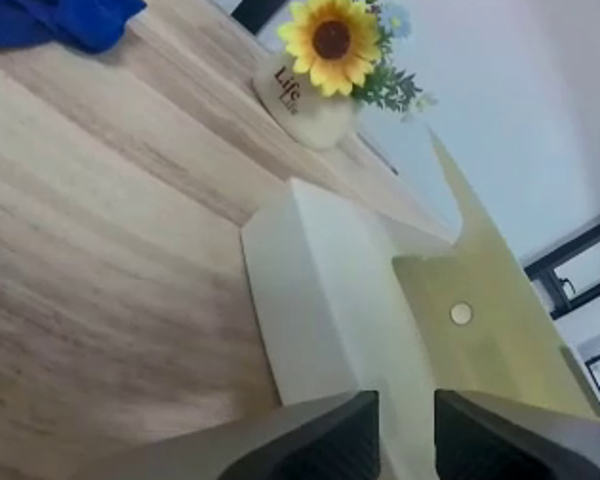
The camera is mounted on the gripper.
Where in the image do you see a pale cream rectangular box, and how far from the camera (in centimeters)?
column 319, row 305, 13 cm
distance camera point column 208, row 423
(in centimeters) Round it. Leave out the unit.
12
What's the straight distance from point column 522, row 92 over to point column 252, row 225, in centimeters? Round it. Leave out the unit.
97
